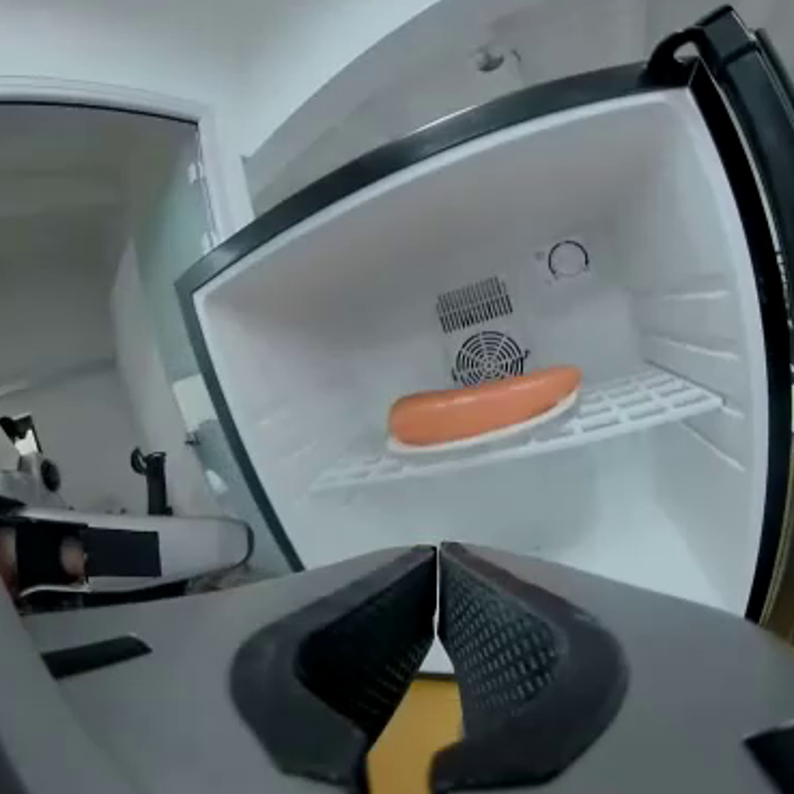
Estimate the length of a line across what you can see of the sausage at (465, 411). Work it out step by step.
True span ≈ 16.1 cm
Endpoints: (389, 426), (575, 390)
Span in pixels = √((575 - 389)² + (426 - 390)²) = 189 px
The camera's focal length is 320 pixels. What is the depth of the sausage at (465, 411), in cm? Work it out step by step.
Distance from the camera = focal length · true span / span in pixels = 320 · 16.1 / 189 = 27.3 cm
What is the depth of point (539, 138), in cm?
15.4
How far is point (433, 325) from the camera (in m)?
0.396
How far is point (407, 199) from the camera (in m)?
0.190
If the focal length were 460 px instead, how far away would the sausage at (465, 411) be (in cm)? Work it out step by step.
Distance from the camera = focal length · true span / span in pixels = 460 · 16.1 / 189 = 39.2 cm
